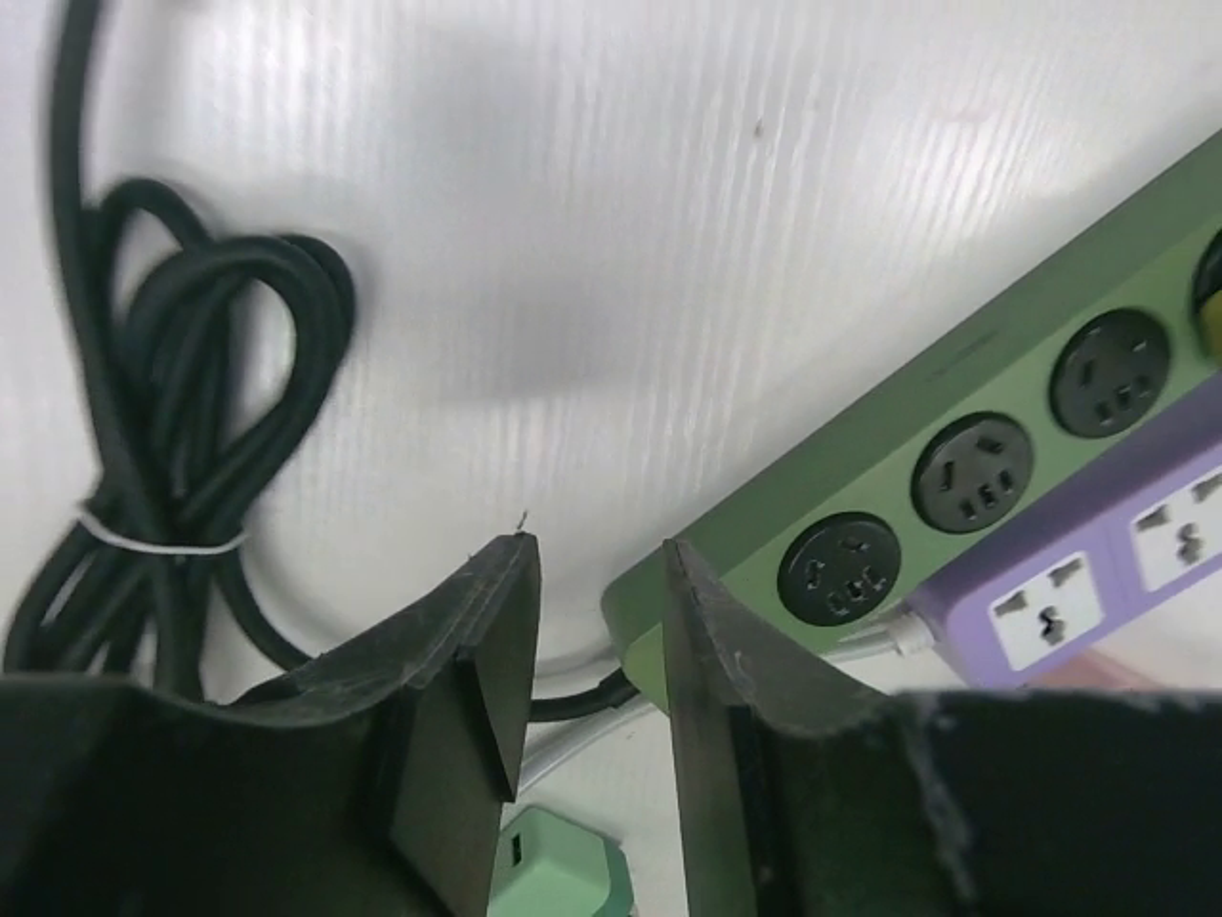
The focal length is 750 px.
5.4cm of clearance, enough for the round socket seen at (837,572)? Answer yes or no.
=> Yes.
Distance of the green power strip seen at (1135,258) from the lens?
=> The green power strip seen at (1135,258) appears at a camera distance of 19.2cm.
